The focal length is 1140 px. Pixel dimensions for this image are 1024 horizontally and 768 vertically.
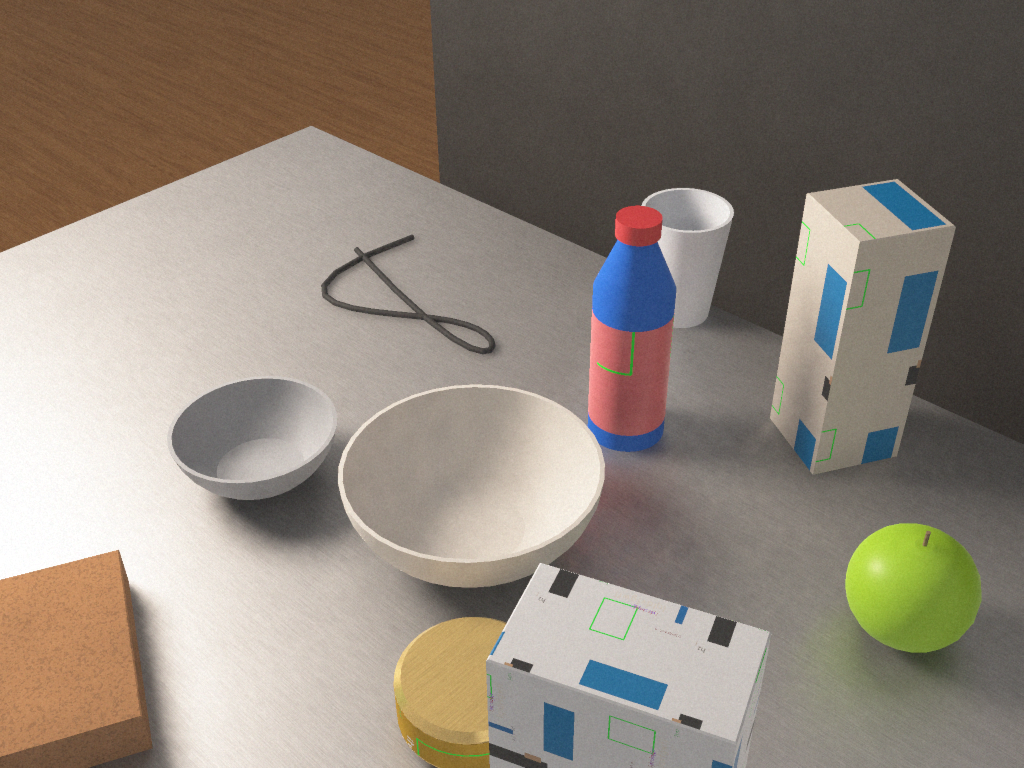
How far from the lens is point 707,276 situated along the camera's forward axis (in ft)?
2.982

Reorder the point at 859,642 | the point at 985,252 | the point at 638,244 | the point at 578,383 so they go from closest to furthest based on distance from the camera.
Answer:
the point at 859,642 < the point at 638,244 < the point at 578,383 < the point at 985,252

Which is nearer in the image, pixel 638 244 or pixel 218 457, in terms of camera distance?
pixel 638 244

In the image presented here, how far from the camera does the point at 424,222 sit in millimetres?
1085

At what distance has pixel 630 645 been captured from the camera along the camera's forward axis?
0.467 metres

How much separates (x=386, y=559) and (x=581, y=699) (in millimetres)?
253

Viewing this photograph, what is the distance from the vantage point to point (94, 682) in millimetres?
625

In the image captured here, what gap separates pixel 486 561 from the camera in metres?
0.653

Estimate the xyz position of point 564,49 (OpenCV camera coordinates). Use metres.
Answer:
(0.056, -0.358, 1.220)

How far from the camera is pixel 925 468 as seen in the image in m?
0.800

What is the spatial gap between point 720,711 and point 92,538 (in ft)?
1.563

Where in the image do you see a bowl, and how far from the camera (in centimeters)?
(471, 483), 78.4 centimeters

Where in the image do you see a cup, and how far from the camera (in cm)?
(692, 248), 88.4 cm

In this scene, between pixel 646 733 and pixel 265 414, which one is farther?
pixel 265 414

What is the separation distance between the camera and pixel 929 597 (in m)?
0.630

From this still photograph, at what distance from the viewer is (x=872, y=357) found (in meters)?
0.743

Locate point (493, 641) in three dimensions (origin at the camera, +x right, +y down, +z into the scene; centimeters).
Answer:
(-1.0, 14.4, 63.7)

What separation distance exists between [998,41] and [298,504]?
2.126 feet

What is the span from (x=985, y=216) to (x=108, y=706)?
0.786 metres
